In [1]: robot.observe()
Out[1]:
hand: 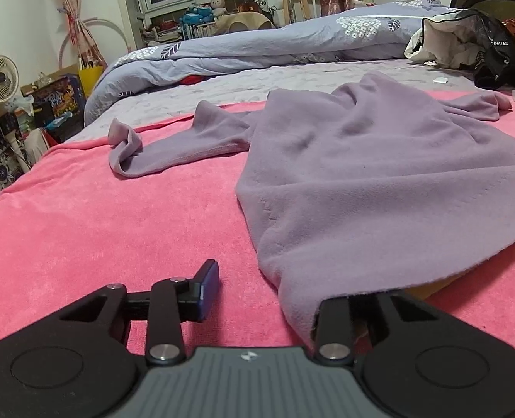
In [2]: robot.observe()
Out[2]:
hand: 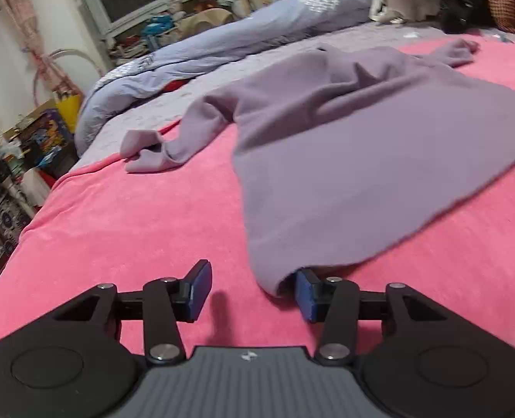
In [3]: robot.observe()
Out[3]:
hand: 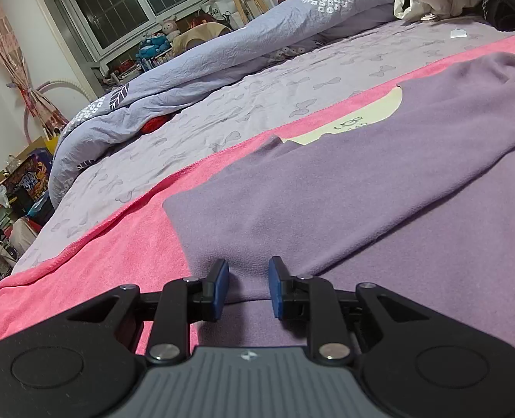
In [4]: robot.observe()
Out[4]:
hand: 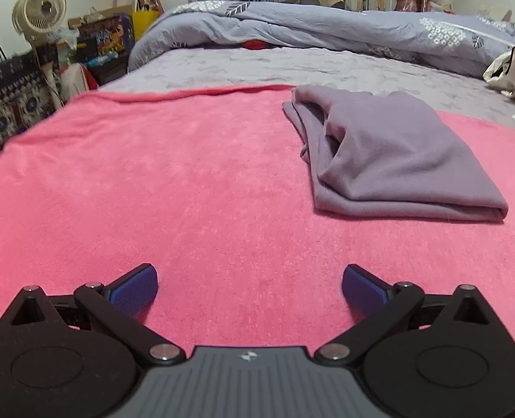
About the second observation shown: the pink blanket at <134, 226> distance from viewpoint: 0.28 m.
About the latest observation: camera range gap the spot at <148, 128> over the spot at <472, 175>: 0.12 m.
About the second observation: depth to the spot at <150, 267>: 0.22 m.
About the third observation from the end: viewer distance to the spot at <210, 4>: 2.05 m.
